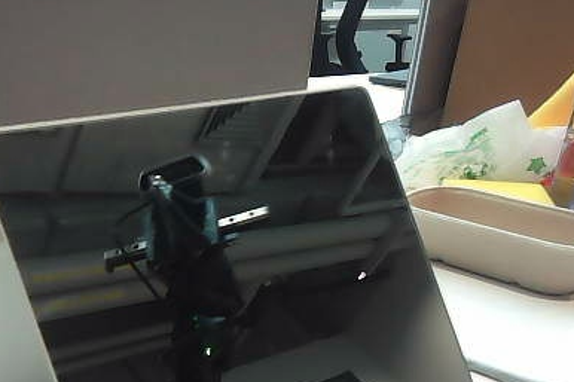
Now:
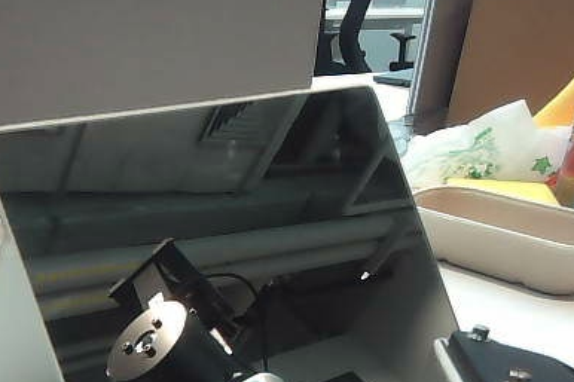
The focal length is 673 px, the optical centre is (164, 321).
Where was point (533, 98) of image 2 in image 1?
[528, 99]
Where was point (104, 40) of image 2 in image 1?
[100, 41]
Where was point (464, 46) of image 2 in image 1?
[460, 47]
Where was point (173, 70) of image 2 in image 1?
[169, 71]
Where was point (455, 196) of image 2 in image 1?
[451, 197]
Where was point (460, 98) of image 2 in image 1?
[455, 98]
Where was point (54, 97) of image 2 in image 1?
[50, 98]
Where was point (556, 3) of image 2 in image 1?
[551, 4]
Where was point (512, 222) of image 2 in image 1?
[507, 222]
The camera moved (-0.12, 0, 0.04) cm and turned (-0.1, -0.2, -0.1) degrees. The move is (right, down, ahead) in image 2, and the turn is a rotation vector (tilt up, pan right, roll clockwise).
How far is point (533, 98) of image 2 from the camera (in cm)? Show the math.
In image 1: (528, 99)
Lens distortion: small
Corrected for the turn = (528, 99) rotated by (0.1, 0.2, 0.1) degrees = (532, 98)
Shift in x = 532 - 533 = -1 px, too small to triangulate
Estimated depth: about 89.8 cm
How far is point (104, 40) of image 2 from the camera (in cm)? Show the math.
In image 1: (100, 41)
Lens distortion: small
Corrected for the turn = (100, 41) rotated by (0.1, 0.2, 0.1) degrees = (103, 40)
Shift in x = 103 - 104 = -1 px, too small to triangulate
Estimated depth: about 71.5 cm
